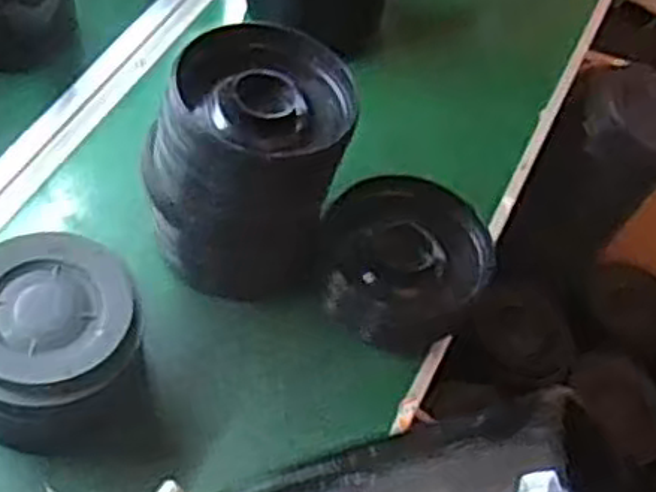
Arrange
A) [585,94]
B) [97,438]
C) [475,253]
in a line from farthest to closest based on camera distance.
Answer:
[585,94]
[475,253]
[97,438]

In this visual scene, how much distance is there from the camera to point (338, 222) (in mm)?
662

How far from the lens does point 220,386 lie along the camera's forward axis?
637 mm

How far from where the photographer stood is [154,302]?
0.659 metres

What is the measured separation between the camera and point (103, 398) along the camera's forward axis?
0.621 meters

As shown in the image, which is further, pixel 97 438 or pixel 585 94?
pixel 585 94

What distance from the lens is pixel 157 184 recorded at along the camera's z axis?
24.53 inches

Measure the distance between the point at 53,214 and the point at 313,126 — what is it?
223mm

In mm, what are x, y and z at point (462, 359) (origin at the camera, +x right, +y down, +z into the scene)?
(134, 115, 959)

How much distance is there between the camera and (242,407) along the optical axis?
633 mm

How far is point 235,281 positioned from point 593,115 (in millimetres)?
420

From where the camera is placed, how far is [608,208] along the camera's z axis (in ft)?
3.147

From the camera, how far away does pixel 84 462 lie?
598 millimetres

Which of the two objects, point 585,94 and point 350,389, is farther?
point 585,94

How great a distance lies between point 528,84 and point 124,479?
0.683 meters

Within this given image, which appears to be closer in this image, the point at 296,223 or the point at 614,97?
the point at 296,223

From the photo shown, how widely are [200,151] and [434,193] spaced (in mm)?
184

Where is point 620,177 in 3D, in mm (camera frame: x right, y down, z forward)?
(284, -68, 932)

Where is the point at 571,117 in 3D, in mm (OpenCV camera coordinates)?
(227, -121, 892)

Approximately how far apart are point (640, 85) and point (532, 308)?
0.800 ft

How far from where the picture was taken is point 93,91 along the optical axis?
772mm

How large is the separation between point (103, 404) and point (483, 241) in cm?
29.8

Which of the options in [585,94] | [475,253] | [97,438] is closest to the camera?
[97,438]
